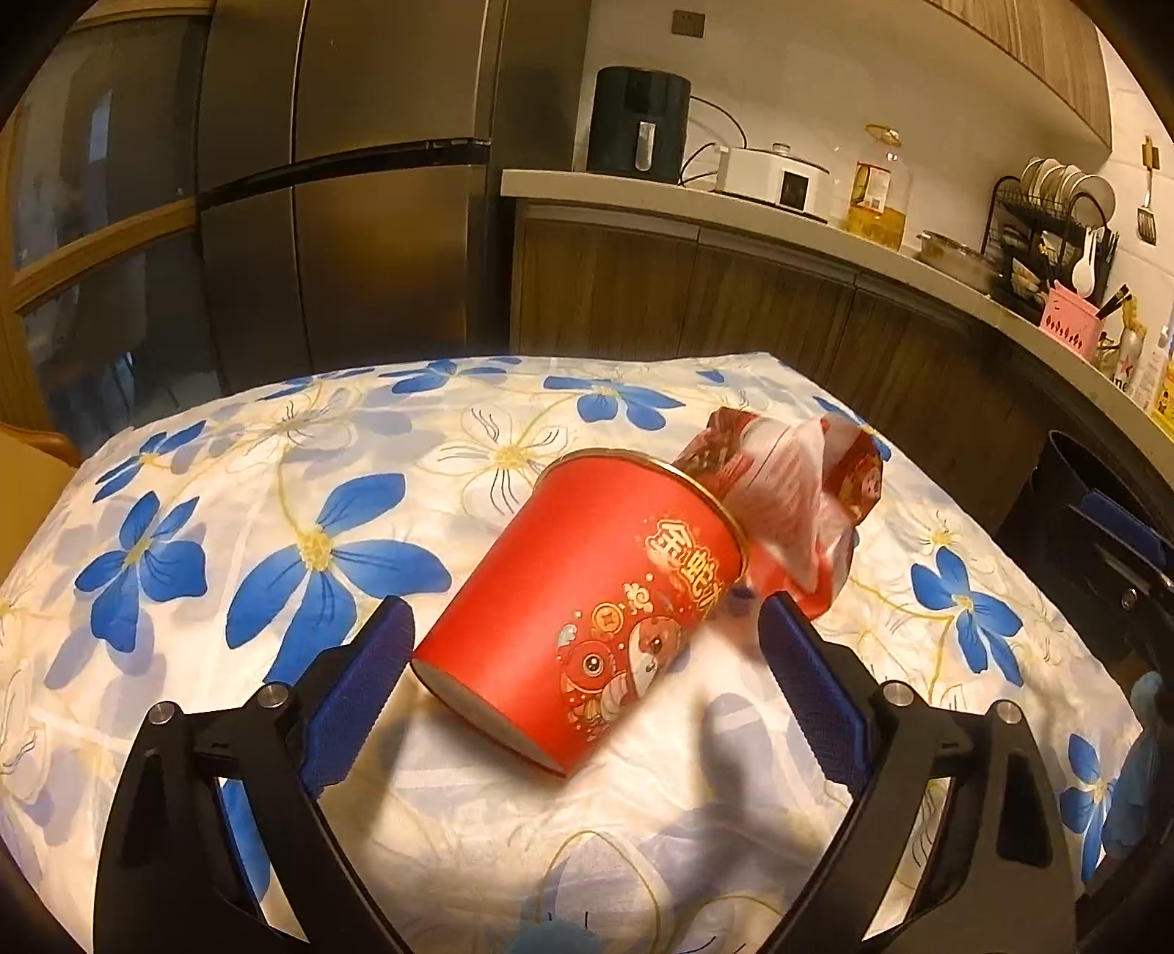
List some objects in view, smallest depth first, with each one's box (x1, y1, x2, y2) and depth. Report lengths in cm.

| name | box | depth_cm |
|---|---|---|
| red paper cup | [412, 449, 746, 775] | 10.8 |
| crumpled red plastic wrapper | [674, 407, 883, 619] | 13.2 |
| white kitchen appliance | [716, 143, 831, 223] | 73.1 |
| black air fryer | [587, 66, 691, 183] | 75.5 |

